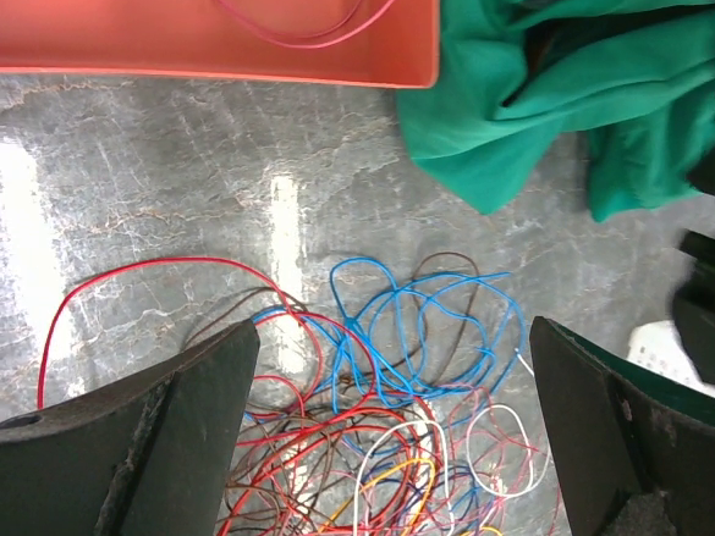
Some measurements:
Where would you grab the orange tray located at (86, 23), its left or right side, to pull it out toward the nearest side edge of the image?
Left.
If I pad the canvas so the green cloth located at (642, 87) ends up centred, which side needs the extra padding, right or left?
Right.
